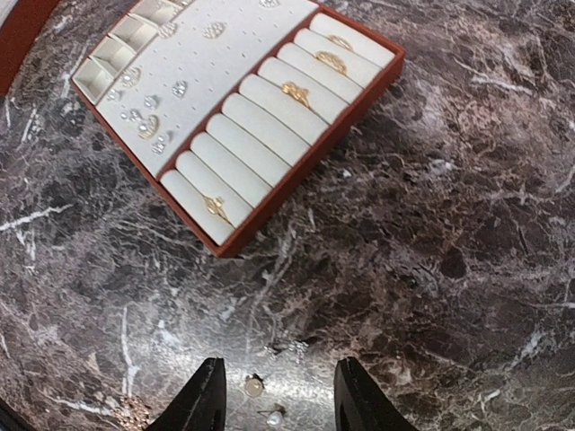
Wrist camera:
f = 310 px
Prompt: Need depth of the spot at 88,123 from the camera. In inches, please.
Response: 8.6 in

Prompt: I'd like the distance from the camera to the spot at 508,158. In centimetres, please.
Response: 14.9 cm

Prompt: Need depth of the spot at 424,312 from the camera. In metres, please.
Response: 0.149 m

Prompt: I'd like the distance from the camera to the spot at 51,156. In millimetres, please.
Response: 225 mm

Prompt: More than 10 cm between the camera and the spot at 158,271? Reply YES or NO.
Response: YES

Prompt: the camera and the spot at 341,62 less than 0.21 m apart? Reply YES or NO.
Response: YES

